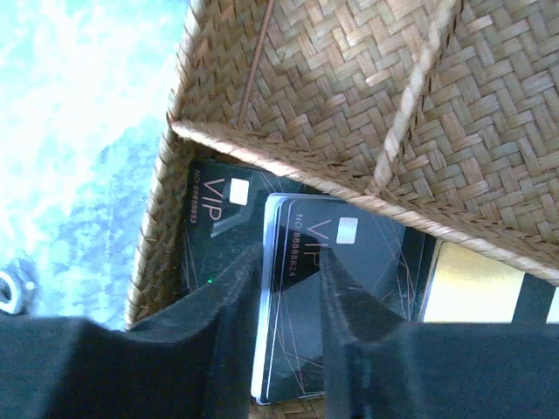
Question: distance camera pixel [307, 334]
A rough figure will do.
Answer: 15 cm.

Question: How far is pixel [445, 110] from me, looking through this camera? A rough figure will do.
Answer: 16 cm.

Question: Is pixel [281, 200] nearer the camera than pixel [308, 401] is?
Answer: Yep.

Question: Distance of pixel [465, 43] from the lens? A rough figure will do.
Answer: 15 cm.

Question: Camera-to-pixel [270, 177] range? A rough figure will do.
Answer: 16 cm.

